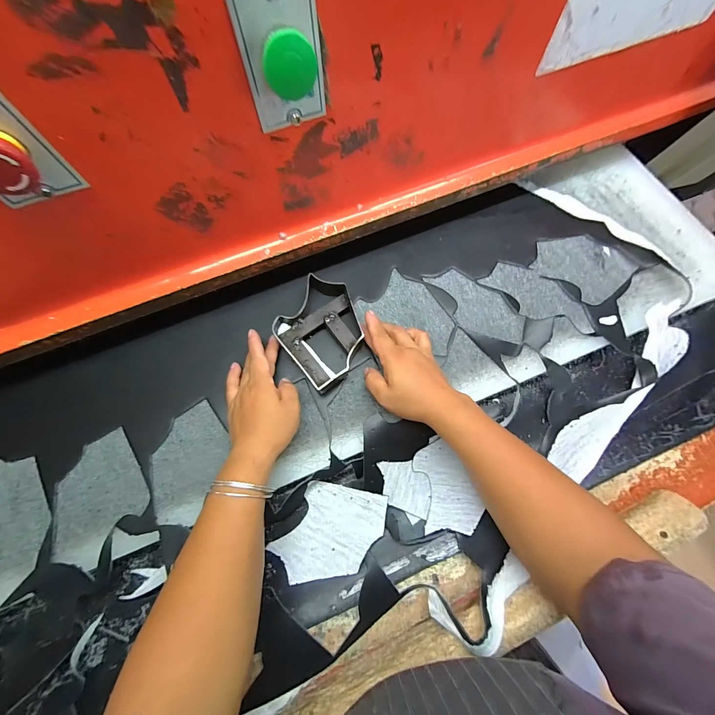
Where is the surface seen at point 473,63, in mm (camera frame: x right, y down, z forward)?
(112, -285, 295)

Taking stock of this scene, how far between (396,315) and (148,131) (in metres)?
0.314

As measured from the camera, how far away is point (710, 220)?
48.75 inches

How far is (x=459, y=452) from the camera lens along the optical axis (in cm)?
32.4

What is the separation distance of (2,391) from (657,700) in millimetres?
716

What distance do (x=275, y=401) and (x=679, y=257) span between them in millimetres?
625

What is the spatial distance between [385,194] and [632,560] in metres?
0.444

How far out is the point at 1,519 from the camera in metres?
0.340

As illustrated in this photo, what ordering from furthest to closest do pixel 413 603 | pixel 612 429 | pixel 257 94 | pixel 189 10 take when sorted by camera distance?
pixel 612 429 → pixel 413 603 → pixel 257 94 → pixel 189 10

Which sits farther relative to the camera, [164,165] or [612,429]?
[612,429]

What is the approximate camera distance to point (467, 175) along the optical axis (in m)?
0.418

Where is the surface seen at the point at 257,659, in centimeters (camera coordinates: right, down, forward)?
(-10.3, 31.1, 31.5)

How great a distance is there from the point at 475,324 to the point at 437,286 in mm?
77

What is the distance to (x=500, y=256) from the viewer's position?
0.460 metres

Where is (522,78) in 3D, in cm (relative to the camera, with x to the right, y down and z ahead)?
(18.0, -30.4, 33.3)

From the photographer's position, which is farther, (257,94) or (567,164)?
(567,164)

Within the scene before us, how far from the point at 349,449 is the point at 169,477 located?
0.214 meters

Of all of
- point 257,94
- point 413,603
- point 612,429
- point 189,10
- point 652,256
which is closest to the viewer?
point 189,10

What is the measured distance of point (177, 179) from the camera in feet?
0.910

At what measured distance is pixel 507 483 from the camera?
301mm

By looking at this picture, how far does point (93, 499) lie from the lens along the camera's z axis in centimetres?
34.9

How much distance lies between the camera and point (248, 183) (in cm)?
30.7

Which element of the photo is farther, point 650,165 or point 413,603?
point 650,165
